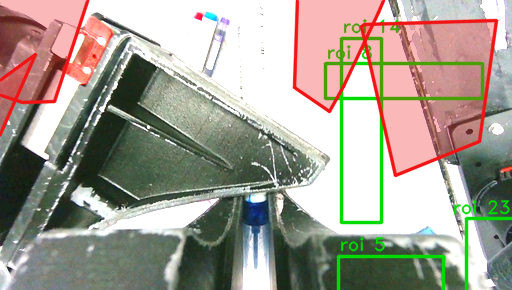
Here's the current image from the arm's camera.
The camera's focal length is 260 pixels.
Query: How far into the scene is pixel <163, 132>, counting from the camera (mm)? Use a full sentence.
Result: The z-distance from the camera to pixel <163, 132> is 98 mm.
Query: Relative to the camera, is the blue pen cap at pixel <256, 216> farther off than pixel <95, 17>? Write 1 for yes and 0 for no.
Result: 1
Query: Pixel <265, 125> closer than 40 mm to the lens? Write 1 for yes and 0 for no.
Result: 0
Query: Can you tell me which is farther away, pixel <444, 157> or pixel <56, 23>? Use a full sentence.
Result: For pixel <444, 157> versus pixel <56, 23>, the deeper object is pixel <444, 157>.
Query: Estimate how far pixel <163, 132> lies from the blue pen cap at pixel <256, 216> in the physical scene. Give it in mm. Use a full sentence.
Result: The Euclidean distance from the blue pen cap at pixel <256, 216> to pixel <163, 132> measures 49 mm.
